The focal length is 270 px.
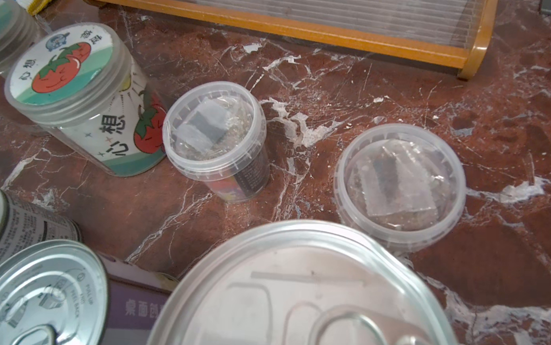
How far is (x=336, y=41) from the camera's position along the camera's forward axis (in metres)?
0.264

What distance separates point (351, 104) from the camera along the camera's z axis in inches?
9.95

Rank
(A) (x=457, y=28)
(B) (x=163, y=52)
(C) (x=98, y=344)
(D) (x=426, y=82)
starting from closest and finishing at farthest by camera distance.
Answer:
(C) (x=98, y=344) → (D) (x=426, y=82) → (A) (x=457, y=28) → (B) (x=163, y=52)

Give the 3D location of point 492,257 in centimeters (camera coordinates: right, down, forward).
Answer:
(15.0, 5.4, 16.8)

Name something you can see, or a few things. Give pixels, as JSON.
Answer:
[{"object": "can", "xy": [299, 332]}]

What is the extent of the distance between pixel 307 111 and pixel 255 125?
0.097 metres

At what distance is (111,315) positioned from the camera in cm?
12.5

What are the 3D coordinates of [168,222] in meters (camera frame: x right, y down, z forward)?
(-0.088, 0.040, 0.232)

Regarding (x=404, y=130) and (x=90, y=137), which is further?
(x=90, y=137)

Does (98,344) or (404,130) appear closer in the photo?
(98,344)

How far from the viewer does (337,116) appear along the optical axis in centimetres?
25.0

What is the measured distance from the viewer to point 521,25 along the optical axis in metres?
0.258

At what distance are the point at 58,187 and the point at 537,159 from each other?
1.370 feet

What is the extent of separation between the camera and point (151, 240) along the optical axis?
8.93 inches

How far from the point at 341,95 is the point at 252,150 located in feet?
0.419

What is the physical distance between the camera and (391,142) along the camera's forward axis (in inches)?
6.10

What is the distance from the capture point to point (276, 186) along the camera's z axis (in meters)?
0.227

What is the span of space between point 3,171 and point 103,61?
0.640ft
